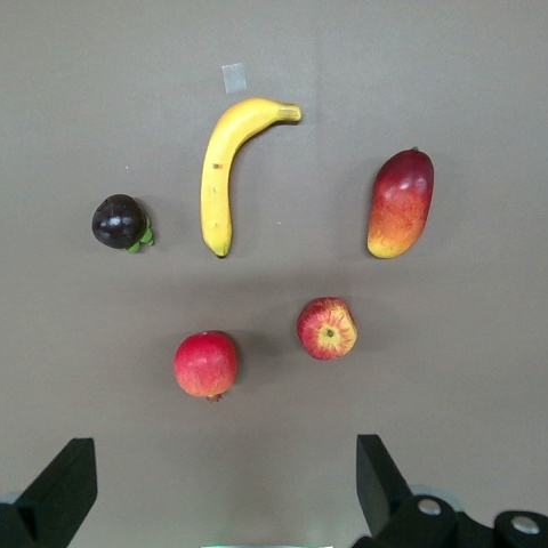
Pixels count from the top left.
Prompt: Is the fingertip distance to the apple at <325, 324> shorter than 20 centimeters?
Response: no

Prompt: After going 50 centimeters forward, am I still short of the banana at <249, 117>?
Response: no

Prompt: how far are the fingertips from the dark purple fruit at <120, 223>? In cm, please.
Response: 37.7

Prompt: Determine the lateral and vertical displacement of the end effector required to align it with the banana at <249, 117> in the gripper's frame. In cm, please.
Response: 0.2 right, then 20.9 up

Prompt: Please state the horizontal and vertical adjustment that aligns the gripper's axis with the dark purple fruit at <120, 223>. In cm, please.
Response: 14.2 left, then 9.5 up

